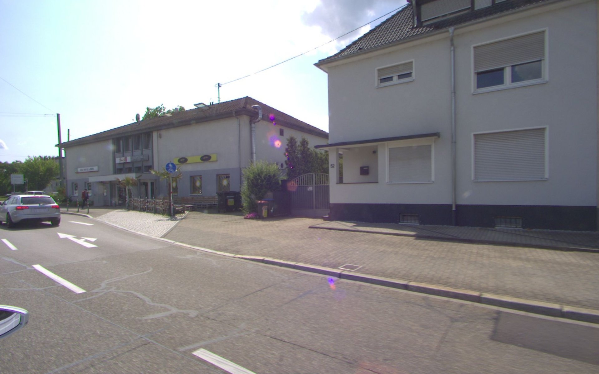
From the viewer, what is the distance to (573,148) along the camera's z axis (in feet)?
29.7

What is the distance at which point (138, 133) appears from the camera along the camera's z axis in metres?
28.6

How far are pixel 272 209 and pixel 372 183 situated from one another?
497 centimetres

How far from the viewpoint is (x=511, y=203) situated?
994 centimetres

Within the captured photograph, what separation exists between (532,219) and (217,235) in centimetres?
1031

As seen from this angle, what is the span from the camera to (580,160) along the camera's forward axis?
9.01 metres

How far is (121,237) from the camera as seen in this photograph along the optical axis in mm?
10796

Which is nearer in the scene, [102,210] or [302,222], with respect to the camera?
[302,222]

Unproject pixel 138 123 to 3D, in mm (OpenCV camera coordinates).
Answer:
(-18730, -7727, 35468)

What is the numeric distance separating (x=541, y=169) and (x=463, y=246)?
4.44 meters

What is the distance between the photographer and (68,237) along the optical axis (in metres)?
10.9

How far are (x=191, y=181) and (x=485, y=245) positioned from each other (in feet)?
73.0

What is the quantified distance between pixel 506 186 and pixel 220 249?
30.3ft

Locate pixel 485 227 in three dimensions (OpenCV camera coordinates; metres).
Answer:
(6.25, 1.14, 10.32)

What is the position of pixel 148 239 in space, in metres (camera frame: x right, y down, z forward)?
(-5.12, 1.52, 10.33)

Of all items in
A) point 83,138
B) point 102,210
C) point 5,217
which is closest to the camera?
point 5,217

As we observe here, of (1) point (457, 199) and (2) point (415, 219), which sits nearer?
(1) point (457, 199)

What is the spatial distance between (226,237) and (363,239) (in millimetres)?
4537

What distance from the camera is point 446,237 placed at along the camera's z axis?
8495mm

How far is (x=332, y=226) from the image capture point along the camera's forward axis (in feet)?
37.0

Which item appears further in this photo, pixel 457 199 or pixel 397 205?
pixel 397 205

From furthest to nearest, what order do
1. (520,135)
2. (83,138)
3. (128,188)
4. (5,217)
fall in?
(83,138), (128,188), (5,217), (520,135)

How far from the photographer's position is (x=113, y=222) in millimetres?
16063
